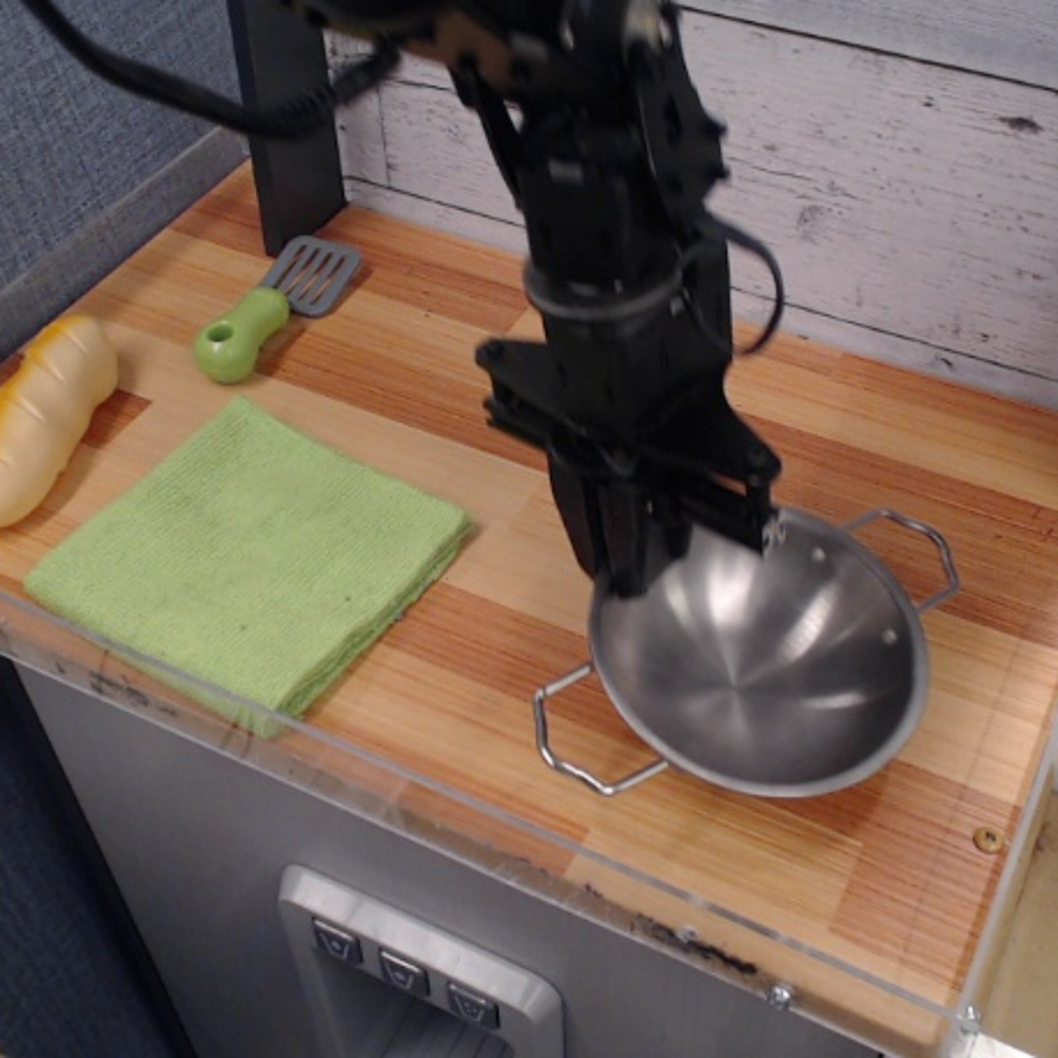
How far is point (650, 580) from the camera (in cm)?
40.6
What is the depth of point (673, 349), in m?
0.368
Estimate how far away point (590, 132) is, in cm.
32.9
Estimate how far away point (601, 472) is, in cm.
40.0
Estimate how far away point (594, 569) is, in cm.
42.2
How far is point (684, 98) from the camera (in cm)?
32.0
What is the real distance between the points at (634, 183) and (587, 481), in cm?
10.2
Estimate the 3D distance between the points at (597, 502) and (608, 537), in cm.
1.7
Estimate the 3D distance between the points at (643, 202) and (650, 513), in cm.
9.0
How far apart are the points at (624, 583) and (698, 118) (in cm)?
14.1
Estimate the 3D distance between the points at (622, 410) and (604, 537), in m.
0.065
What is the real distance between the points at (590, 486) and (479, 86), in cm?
12.6
